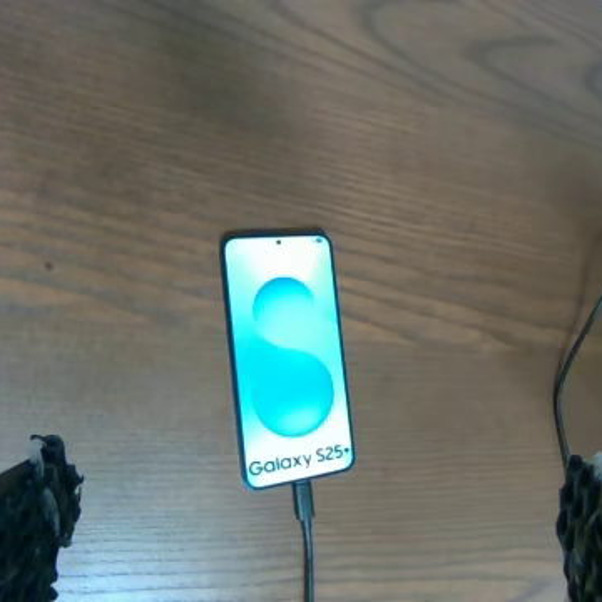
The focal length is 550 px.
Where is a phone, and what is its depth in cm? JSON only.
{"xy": [278, 275], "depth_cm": 34.7}
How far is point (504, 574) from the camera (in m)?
0.41
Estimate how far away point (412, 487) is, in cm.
38.3
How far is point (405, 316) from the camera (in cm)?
39.5
